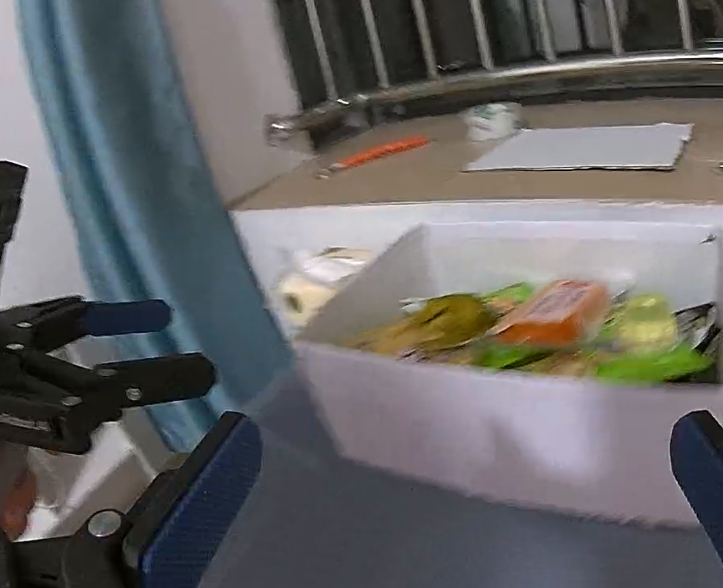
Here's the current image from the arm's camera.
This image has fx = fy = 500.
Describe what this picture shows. An open white box of colorful packaged items sits on a grayish-blue surface beside a window ledge and a blue curtain, with black and blue gripper parts at the edges of the view.
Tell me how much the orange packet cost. The photo doesn't show the packet's price, so I can't tell.
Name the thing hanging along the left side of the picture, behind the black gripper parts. A blue curtain
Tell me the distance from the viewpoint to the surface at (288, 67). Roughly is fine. 94 centimeters
